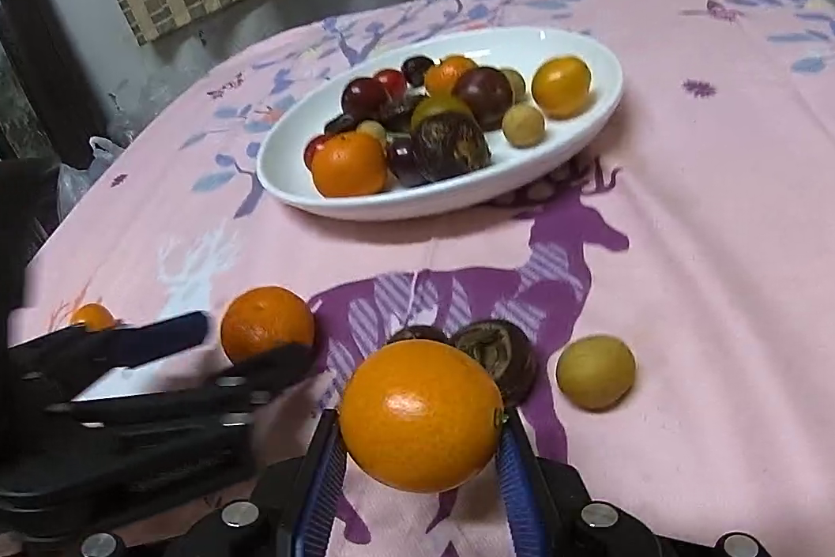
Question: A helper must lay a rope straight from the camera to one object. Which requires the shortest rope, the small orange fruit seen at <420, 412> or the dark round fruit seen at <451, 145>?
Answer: the small orange fruit

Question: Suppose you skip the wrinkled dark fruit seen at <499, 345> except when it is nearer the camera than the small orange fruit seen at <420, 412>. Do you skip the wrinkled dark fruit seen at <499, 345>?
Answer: yes

